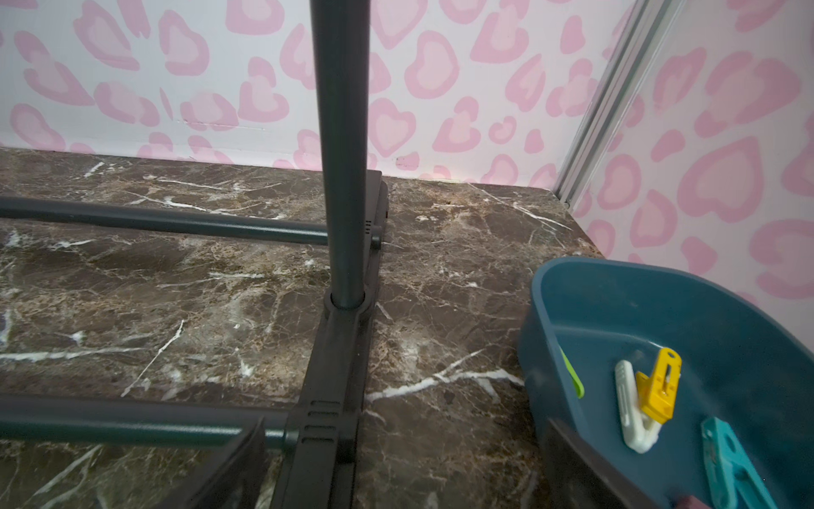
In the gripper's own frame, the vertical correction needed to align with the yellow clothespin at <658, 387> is 0.065 m down.
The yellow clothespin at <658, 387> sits 0.188 m from the gripper's fingertips.
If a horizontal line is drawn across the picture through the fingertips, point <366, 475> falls below it.
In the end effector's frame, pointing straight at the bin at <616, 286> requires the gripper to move down.
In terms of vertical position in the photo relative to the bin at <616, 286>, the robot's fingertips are further down.
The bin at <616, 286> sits 0.210 m from the gripper's fingertips.
